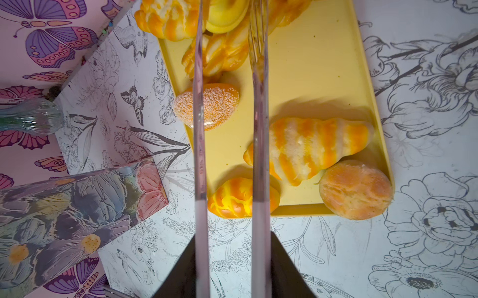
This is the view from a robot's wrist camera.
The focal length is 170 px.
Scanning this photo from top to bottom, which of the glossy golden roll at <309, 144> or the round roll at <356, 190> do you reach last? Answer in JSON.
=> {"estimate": "the round roll"}
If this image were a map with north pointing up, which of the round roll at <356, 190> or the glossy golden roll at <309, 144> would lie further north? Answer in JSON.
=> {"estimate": "the glossy golden roll"}
